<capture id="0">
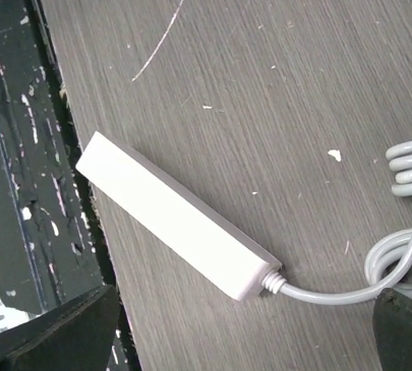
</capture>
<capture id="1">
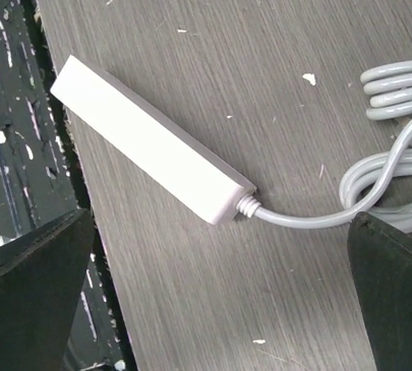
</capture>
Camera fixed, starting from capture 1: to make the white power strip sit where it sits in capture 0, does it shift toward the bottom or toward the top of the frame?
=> toward the bottom
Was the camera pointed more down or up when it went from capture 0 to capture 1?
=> down
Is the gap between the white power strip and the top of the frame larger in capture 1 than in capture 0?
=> no
